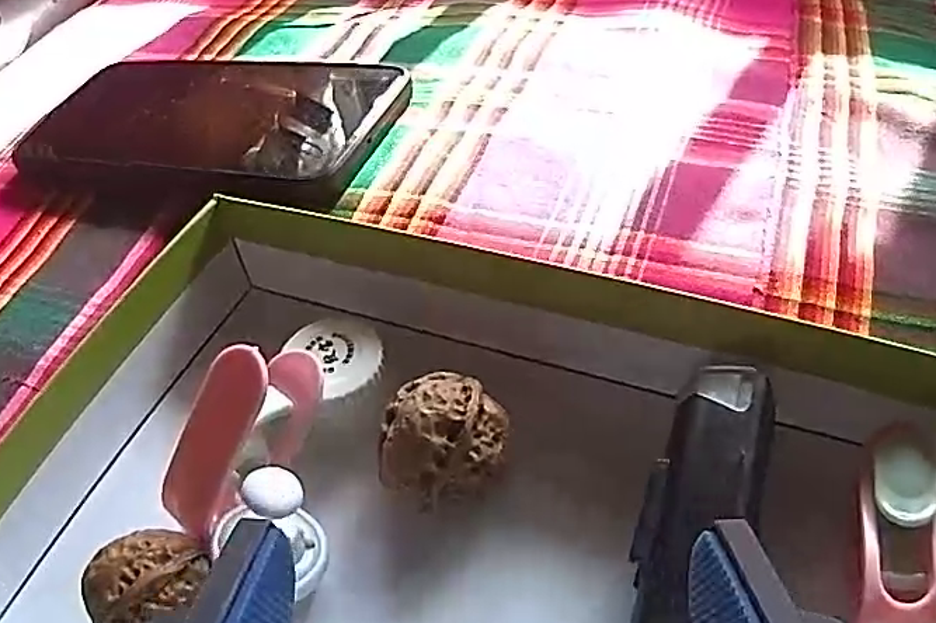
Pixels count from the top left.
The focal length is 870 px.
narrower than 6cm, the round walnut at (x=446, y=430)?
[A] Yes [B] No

[A]

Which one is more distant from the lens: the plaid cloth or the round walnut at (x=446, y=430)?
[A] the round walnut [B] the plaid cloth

[B]

